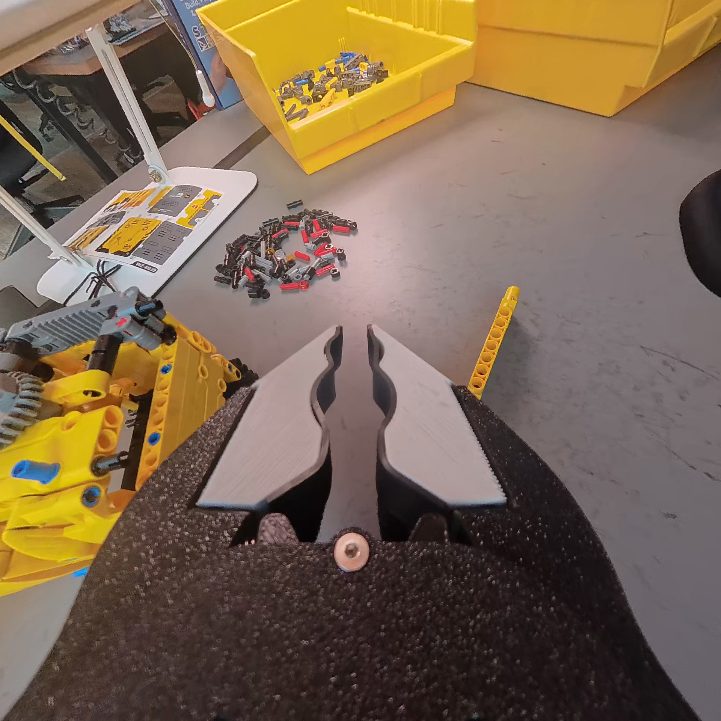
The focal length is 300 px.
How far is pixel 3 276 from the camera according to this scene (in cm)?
35.2

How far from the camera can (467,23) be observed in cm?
28.5

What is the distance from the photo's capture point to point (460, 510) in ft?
0.207

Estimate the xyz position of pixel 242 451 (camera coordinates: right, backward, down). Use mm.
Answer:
(-29, -75, 22)

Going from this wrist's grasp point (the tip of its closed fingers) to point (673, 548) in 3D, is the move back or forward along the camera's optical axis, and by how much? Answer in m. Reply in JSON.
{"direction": "back", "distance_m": 0.027}

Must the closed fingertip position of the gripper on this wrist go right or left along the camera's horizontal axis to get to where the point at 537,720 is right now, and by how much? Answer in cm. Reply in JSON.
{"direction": "right", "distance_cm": 2.2}

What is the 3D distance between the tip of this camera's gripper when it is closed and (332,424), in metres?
0.064

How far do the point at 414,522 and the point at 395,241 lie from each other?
227mm

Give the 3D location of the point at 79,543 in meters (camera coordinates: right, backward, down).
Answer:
(-0.088, -0.094, 0.057)

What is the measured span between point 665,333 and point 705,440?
6.0 centimetres

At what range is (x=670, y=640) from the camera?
0.113 m

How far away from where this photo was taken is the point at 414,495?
0.068 m

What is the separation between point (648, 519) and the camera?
0.433 feet

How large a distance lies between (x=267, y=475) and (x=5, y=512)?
9.5cm

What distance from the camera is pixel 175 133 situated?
201.5cm

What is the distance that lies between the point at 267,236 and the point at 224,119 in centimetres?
32.9

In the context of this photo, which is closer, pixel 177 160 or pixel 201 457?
pixel 201 457

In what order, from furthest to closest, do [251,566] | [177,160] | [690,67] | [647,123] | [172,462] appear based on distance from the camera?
[177,160], [690,67], [647,123], [172,462], [251,566]

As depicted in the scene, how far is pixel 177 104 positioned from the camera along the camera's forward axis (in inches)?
78.46

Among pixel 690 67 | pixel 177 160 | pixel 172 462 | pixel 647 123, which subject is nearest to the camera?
pixel 172 462

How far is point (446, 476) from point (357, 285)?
0.616 ft

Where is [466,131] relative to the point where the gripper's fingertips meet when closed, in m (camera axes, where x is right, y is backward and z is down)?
(0.109, -0.159, -0.221)

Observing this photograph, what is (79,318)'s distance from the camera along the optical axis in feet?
0.426

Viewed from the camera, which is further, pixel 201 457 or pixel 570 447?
pixel 570 447

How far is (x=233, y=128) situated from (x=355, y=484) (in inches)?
20.41

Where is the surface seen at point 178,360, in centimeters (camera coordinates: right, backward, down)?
(-8.3, -13.8, 0.0)

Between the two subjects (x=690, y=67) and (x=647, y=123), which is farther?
(x=690, y=67)
